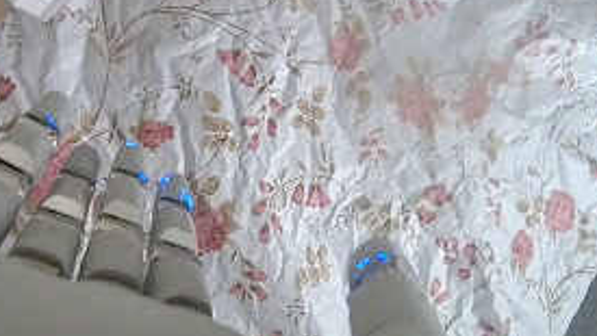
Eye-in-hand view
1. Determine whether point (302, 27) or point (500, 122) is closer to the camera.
Point (302, 27).
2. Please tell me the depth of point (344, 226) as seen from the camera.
About 64.9 centimetres.
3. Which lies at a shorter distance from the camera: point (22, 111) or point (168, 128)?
Point (22, 111).
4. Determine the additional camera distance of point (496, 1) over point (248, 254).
About 20.5 centimetres.
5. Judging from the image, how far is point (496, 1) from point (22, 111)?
About 66.2 centimetres.
